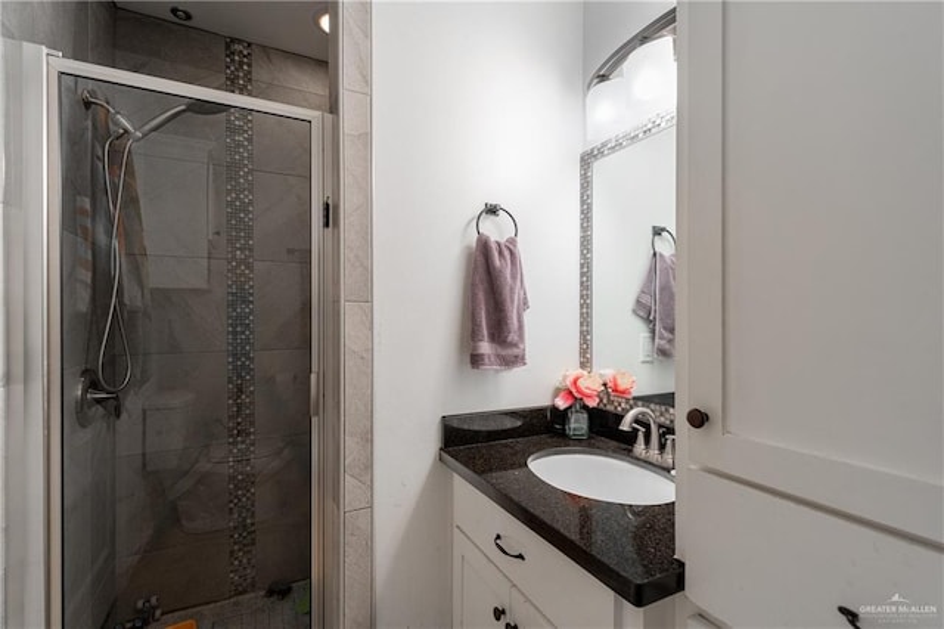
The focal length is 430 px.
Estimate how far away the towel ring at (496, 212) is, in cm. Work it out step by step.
Edges: (474, 223), (518, 223)
True span ≈ 14.0 cm
Apparent span = 518 − 474 = 44 px
Depth = focal length × true span / apparent span = 430 × 14.0 / 44 = 136.8 cm
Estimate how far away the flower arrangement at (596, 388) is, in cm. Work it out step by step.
Edges: (556, 390), (635, 384)
True span ≈ 25.8 cm
Apparent span = √((635 − 556)² + (390 − 384)²) = 79 px
Depth = focal length × true span / apparent span = 430 × 25.8 / 79 = 140.4 cm
